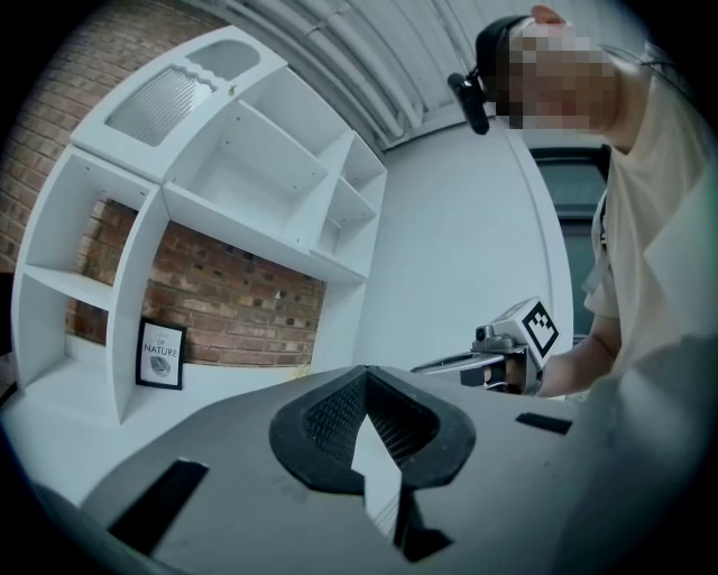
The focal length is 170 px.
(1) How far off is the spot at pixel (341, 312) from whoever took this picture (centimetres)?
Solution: The camera is 73.5 centimetres from the spot at pixel (341, 312).
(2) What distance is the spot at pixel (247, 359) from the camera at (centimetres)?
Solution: Roughly 59.1 centimetres.
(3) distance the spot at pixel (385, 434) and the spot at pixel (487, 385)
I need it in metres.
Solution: I get 0.132 metres.
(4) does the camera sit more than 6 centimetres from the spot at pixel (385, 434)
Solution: Yes
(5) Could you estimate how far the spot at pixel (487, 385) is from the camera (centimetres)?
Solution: Its depth is about 13.7 centimetres.
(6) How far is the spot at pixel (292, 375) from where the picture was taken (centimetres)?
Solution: The spot at pixel (292, 375) sits about 66.4 centimetres away.
